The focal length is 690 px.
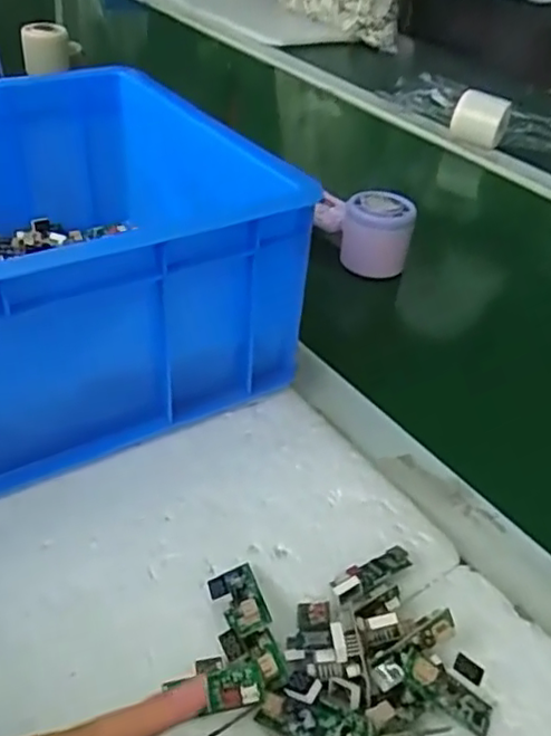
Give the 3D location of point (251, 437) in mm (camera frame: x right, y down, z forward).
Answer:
(-14, 39, 392)

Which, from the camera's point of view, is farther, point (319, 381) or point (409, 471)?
point (319, 381)

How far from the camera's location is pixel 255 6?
1.258 m

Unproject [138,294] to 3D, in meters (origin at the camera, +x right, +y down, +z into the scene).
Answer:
(-0.065, -0.035, 0.321)

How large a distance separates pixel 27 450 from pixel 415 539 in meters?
0.200

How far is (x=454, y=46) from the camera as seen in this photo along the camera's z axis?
1.223m

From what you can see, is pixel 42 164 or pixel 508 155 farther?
pixel 508 155

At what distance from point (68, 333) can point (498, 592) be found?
23.6 cm

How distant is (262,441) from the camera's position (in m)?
0.390

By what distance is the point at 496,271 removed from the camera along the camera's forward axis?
1.292 meters

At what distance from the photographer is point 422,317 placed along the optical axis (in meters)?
1.400

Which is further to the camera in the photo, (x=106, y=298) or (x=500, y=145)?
(x=500, y=145)

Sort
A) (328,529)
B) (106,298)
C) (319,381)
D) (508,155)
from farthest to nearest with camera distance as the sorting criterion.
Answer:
(508,155)
(319,381)
(328,529)
(106,298)

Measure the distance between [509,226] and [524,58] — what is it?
283 mm

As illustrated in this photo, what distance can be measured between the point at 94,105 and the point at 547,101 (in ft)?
2.509

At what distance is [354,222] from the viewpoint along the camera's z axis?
0.543m

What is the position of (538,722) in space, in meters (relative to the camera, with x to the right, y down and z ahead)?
(0.107, 0.143, 0.288)

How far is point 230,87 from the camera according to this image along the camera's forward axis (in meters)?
1.407

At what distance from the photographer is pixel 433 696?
28.1 cm

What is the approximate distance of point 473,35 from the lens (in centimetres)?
121.5

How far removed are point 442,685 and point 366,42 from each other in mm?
1026

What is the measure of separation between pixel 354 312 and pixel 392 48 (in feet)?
2.194

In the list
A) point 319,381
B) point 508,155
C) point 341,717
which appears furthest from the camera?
point 508,155
